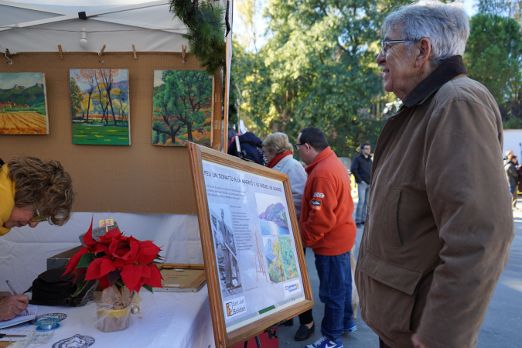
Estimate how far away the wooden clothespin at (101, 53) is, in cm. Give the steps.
Edges: (103, 44), (100, 63)
Actual span ≈ 14.4 cm
Span in the image = √((103 − 100)² + (63 − 44)²) = 19 px
Focal length ≈ 390 px
Distance from the camera = focal length × actual span ÷ span in the image = 390 × 14.4 ÷ 19 = 295.6 cm
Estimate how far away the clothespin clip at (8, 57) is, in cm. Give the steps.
Edges: (6, 48), (10, 64)
Actual span ≈ 12.3 cm
Span in the image = √((10 − 6)² + (64 − 48)²) = 16 px
Distance from the camera = focal length × actual span ÷ span in the image = 390 × 12.3 ÷ 16 = 299.8 cm
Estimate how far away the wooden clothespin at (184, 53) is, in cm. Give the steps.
Edges: (183, 44), (183, 62)
Actual span ≈ 13.3 cm
Span in the image = 62 − 44 = 18 px
Distance from the camera = focal length × actual span ÷ span in the image = 390 × 13.3 ÷ 18 = 288.2 cm
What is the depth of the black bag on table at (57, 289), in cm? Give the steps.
Edges: (31, 283), (93, 286)
Actual span ≈ 28.3 cm
Span in the image = √((93 − 31)² + (286 − 283)²) = 62 px
Distance from the camera = focal length × actual span ÷ span in the image = 390 × 28.3 ÷ 62 = 178.0 cm
